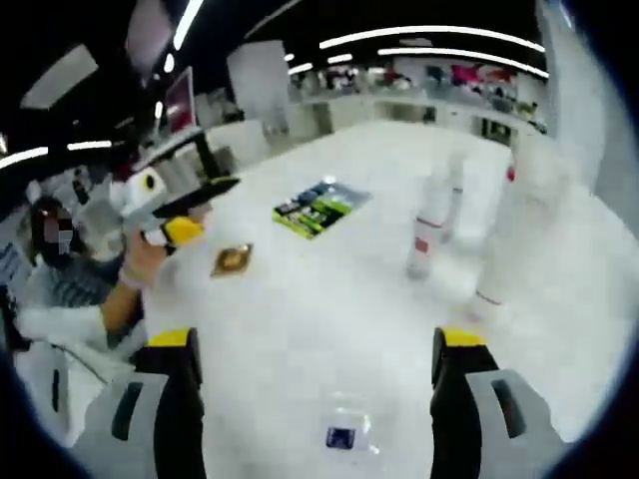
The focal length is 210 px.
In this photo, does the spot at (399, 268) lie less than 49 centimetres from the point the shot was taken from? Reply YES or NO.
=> YES
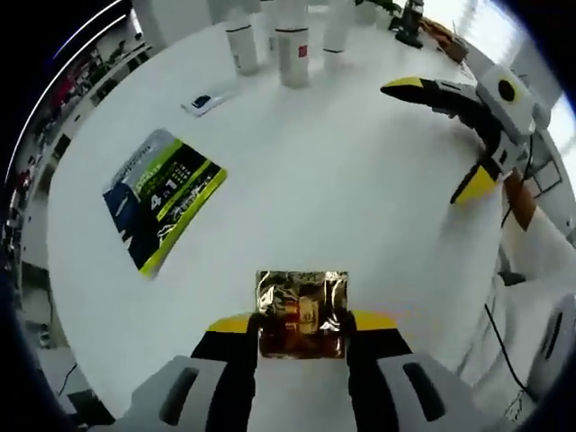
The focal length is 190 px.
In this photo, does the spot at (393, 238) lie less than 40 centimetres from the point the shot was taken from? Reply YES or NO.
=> YES
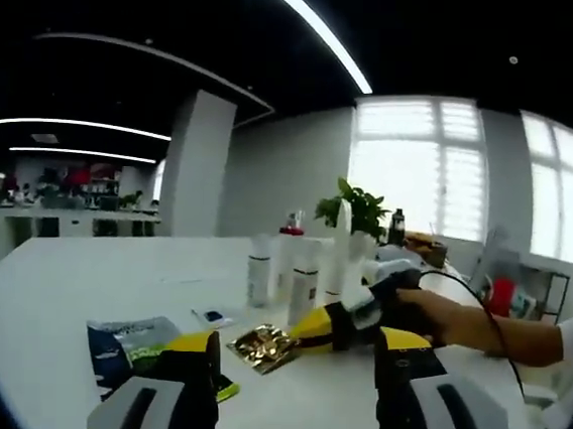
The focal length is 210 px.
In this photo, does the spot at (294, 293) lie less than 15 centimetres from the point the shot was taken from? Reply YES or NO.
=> NO
